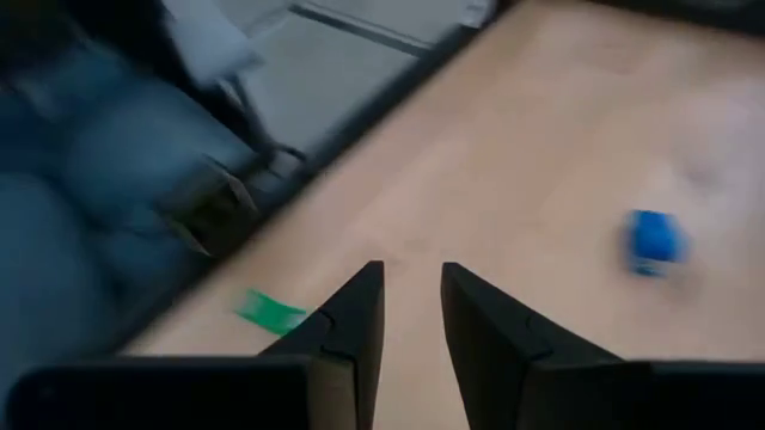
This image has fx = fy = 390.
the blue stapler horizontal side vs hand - right
